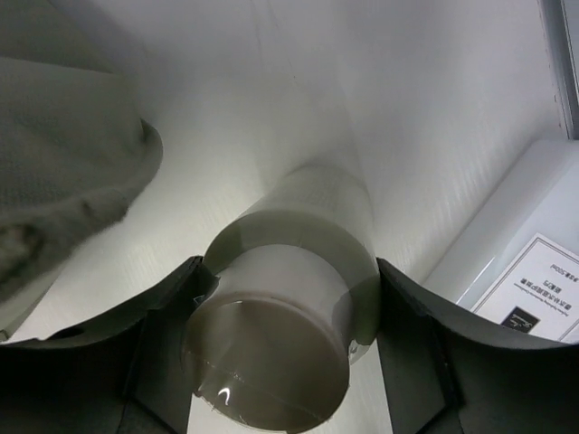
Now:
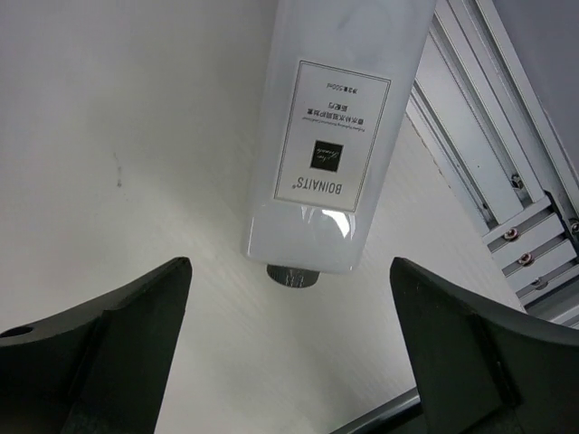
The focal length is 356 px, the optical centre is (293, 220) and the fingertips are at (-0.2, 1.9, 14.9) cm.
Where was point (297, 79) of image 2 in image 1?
[527, 249]
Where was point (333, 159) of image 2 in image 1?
[524, 328]
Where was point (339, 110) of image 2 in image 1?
[552, 290]
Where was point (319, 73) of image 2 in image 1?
[549, 254]
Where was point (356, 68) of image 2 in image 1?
out of view
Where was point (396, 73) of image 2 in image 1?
out of view
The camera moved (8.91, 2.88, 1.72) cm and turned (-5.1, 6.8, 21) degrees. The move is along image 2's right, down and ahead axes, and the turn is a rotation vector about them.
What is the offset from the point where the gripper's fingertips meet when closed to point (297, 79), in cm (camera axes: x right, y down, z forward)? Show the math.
Same point in image 1: (527, 249)
Lens distortion: small
With the camera's turn undone = (527, 249) rotated by (5.1, -6.8, -21) degrees = (462, 144)
Shift in x = 462 - 297 = 165 px
Pixels from centre = 462 - 293 = 169 px
Depth = (focal length * move right - pixels from centre * move ahead) / shift = (356 * 8.91 - 169 * 1.72) / 165 = (3171.96 - 290.68) / 165 = 2881.28 / 165 = 17.5 cm
Right of the camera = (x - centre x) * depth / focal length = (297 - 293) * 17.5 / 356 = 0.2 cm
Down from the camera = (y - centre y) * depth / focal length = (79 - 220) * 17.5 / 356 = -6.9 cm
Offset = (right, down, depth) - fingertips = (0.2, -6.9, 17.5) - (-0.2, 1.9, 14.9) = (0.4, -8.8, 2.6) cm
Between the fingers? no
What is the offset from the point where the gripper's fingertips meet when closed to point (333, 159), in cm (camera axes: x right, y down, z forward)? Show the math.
Same point in image 1: (524, 328)
Lens distortion: small
With the camera's turn undone = (524, 328) rotated by (5.1, -6.8, -21) degrees = (482, 214)
Shift in x = 482 - 333 = 149 px
Pixels from centre = 482 - 293 = 189 px
Depth = (focal length * move right - pixels from centre * move ahead) / shift = (356 * 8.91 - 189 * 1.72) / 149 = (3171.96 - 325.08) / 149 = 2846.88 / 149 = 19.1 cm
Right of the camera = (x - centre x) * depth / focal length = (333 - 293) * 19.1 / 356 = 2.1 cm
Down from the camera = (y - centre y) * depth / focal length = (159 - 220) * 19.1 / 356 = -3.3 cm
Offset = (right, down, depth) - fingertips = (2.1, -3.3, 19.1) - (-0.2, 1.9, 14.9) = (2.3, -5.2, 4.2) cm
Between the fingers? no
